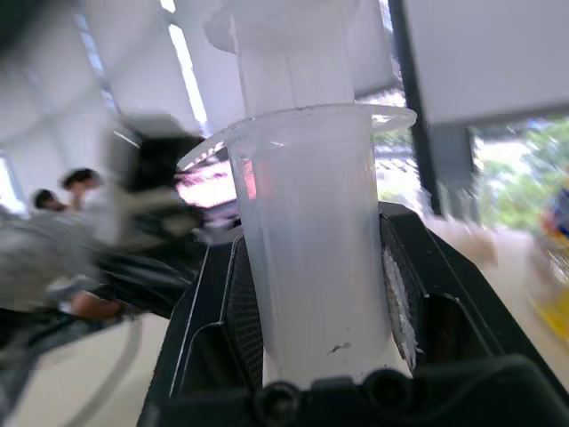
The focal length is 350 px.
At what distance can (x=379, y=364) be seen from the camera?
0.083m

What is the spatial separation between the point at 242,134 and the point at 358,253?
3.7 cm

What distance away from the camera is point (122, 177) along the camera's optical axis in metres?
0.192

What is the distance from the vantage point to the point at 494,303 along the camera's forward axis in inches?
2.42

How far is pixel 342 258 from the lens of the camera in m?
0.077

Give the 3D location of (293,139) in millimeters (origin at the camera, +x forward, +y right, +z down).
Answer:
(73, 3, -15)

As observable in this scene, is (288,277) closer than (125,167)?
Yes

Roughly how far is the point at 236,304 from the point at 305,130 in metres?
0.038

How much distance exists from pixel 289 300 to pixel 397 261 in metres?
0.025

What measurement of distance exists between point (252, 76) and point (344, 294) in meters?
0.053

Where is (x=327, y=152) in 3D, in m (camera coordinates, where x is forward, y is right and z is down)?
(0.073, 0.010, -0.013)

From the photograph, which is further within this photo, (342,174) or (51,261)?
(51,261)

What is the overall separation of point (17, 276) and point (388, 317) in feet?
0.889

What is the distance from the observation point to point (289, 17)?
7.8 centimetres

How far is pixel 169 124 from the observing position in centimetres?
20.7

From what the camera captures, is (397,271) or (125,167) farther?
(125,167)

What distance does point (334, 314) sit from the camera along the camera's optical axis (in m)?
0.080

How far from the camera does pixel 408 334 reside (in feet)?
0.225

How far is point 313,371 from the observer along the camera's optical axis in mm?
83

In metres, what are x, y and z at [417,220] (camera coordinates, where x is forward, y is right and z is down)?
(0.077, 0.030, 0.002)
